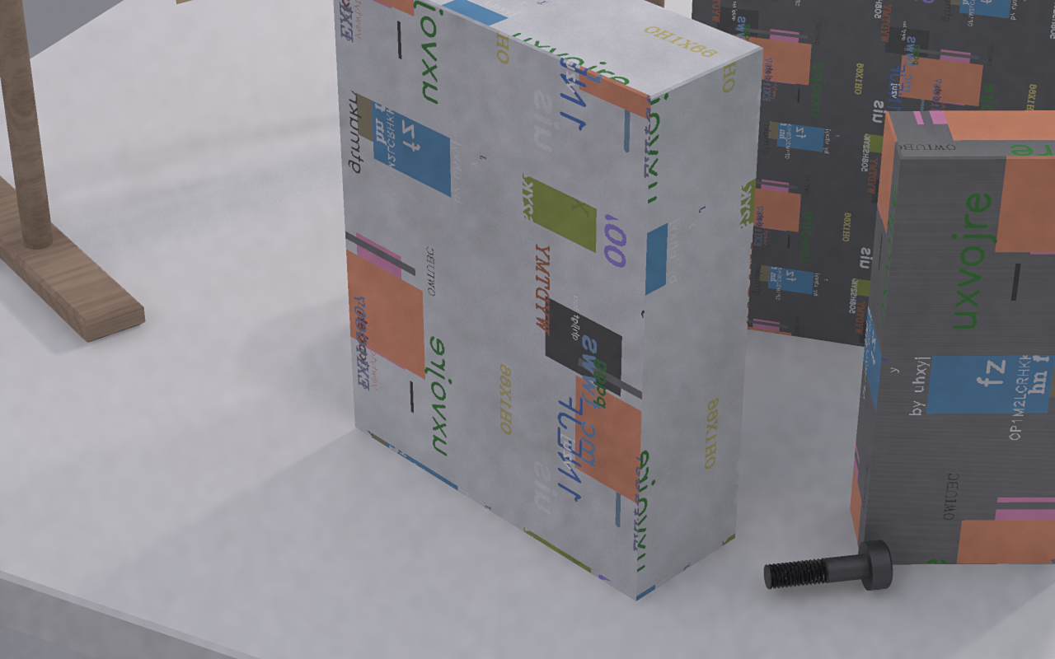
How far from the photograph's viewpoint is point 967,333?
0.838m

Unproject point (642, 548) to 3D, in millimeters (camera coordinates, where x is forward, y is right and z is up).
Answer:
(864, 44, -83)

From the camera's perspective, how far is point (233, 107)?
1240 mm

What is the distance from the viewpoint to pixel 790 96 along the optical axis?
38.49 inches

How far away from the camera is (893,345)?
0.841 m

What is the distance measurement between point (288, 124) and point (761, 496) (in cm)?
40.6

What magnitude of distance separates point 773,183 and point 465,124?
208mm

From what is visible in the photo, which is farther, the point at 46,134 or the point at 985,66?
the point at 46,134

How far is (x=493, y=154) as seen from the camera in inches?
32.90

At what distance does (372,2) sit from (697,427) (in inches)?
7.93

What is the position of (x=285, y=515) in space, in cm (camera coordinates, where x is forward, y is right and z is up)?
(92.5, -9.8, -7.6)

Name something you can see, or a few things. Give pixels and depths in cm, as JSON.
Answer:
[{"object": "box", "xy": [555, 264], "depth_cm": 83.3}]

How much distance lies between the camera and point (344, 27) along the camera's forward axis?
87.4cm

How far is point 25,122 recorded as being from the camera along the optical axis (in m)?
1.050

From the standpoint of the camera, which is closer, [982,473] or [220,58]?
[982,473]

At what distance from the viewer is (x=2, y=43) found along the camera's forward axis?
1.028m

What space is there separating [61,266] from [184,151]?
14.5cm

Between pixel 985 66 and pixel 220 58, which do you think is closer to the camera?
pixel 985 66
